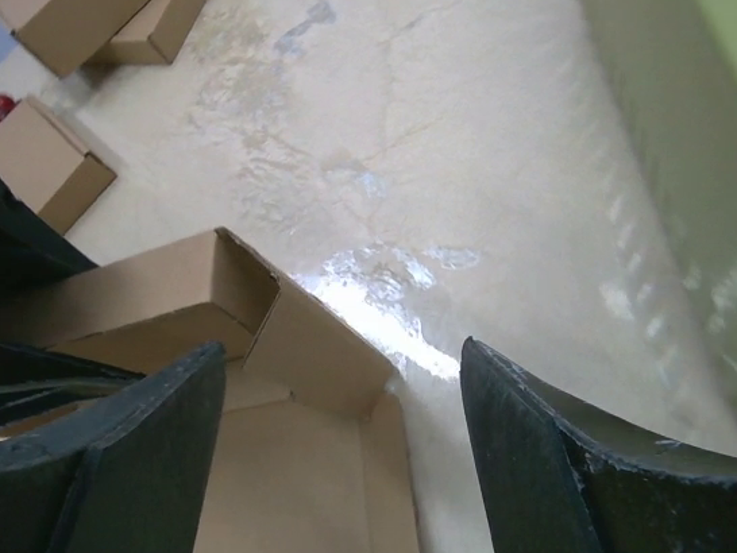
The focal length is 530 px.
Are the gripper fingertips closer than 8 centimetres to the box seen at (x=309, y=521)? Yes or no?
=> No
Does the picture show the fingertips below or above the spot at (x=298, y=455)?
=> Above
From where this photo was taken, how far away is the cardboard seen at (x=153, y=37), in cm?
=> 43.6 centimetres
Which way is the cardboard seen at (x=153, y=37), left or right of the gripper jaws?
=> Left
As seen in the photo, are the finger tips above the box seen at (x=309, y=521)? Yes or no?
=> Yes
